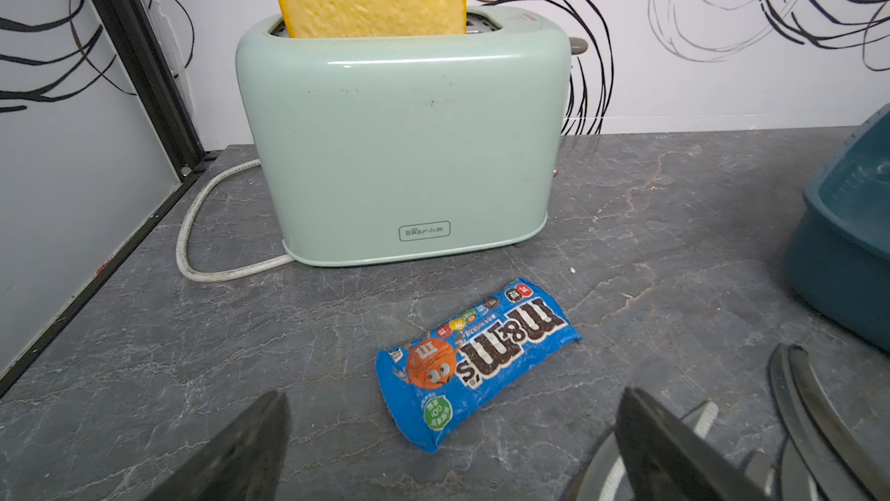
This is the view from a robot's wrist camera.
**Question:** In a horizontally flipped, selfie-style version of this photo, is the dark teal storage box @ (875, 259) on the left or right?
**Answer:** left

**Question:** Swinging the camera right or left: which one points it more at the dark teal storage box @ (875, 259)?
**Answer:** right

